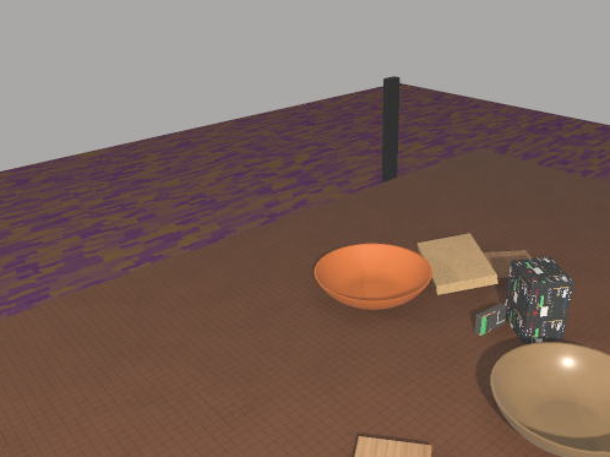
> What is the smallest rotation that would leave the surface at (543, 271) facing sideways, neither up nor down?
roughly 90 degrees
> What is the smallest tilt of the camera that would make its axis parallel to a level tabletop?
roughly 25 degrees
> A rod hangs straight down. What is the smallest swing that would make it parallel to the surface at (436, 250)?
roughly 82 degrees
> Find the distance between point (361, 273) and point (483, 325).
roughly 236 mm
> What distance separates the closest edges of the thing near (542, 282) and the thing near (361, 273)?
roughly 112 mm
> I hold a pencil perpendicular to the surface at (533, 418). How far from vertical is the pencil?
roughly 4 degrees
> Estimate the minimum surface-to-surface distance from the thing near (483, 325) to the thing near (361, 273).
roughly 87 mm
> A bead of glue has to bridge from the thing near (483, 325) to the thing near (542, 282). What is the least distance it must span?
roughly 6 mm
